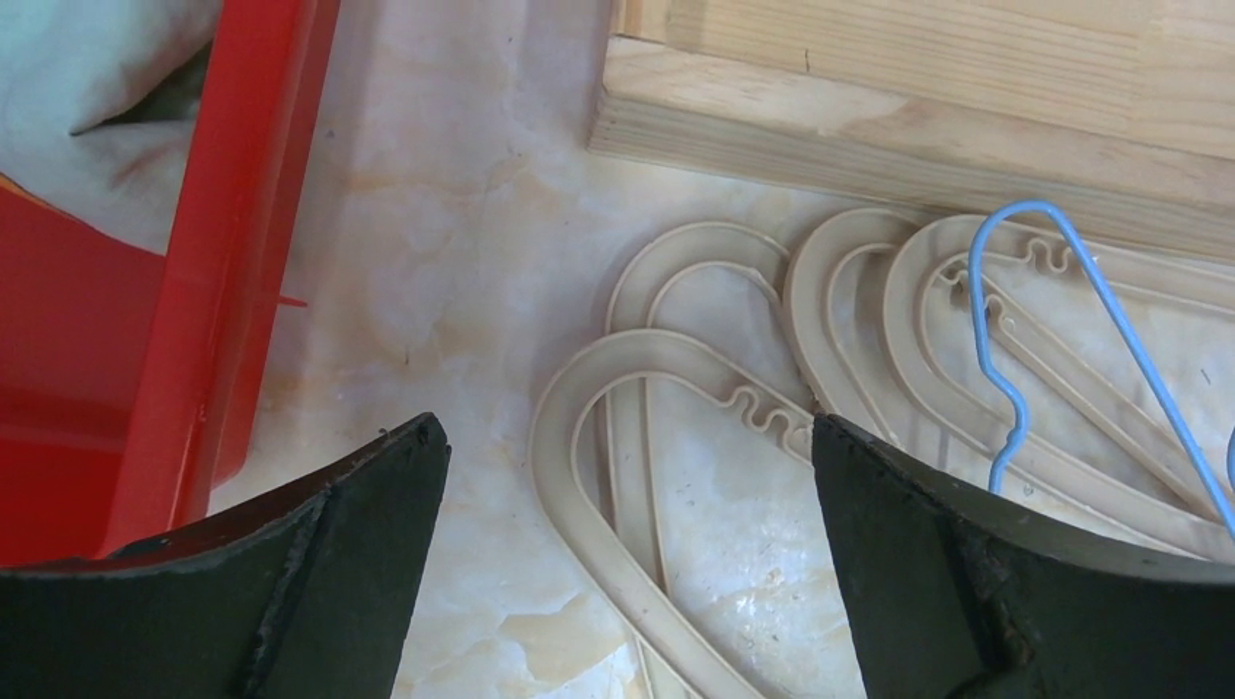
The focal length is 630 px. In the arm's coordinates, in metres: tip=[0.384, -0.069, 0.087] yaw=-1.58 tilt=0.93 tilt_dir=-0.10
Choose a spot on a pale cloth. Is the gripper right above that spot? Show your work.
Pale cloth: pixel (92, 51)
Going straight down, the gripper lands at: (603, 417)
Error right in the picture ≈ -0.119 m
Error up in the picture ≈ 0.083 m
Picture right, in the arm's axes = (cos(yaw), sin(yaw)) = (cos(-1.58), sin(-1.58)) = (-0.009, -1.000)
Picture up, in the arm's axes = (-sin(yaw), cos(yaw)) = (1.000, -0.009)
Move = error right × picture right + error up × picture up = -0.119 × (-0.009, -1.000) + 0.083 × (1.000, -0.009) = (0.084, 0.118) m
Target = tip + move = (0.384, -0.069) + (0.084, 0.118) = (0.468, 0.049) m
Length of the move = √(0.084² + 0.118²) = 0.145 m
Lined up (within 0.02 m)? 0.145 ≥ 0.02, so no
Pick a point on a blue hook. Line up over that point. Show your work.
Blue hook: pixel (1031, 204)
Going straight down, the gripper lands at: (603, 417)
Error right in the picture ≈ 0.133 m
Error up in the picture ≈ 0.068 m
Picture right, in the arm's axes = (cos(yaw), sin(yaw)) = (cos(-1.58), sin(-1.58)) = (-0.009, -1.000)
Picture up, in the arm's axes = (-sin(yaw), cos(yaw)) = (1.000, -0.009)
Move = error right × picture right + error up × picture up = 0.133 × (-0.009, -1.000) + 0.068 × (1.000, -0.009) = (0.067, -0.134) m
Target = tip + move = (0.384, -0.069) + (0.067, -0.134) = (0.451, -0.203) m
Length of the move = √(0.067² + (-0.134)²) = 0.150 m
Lined up already (within 0.02 m)? 0.150 ≥ 0.02, so no
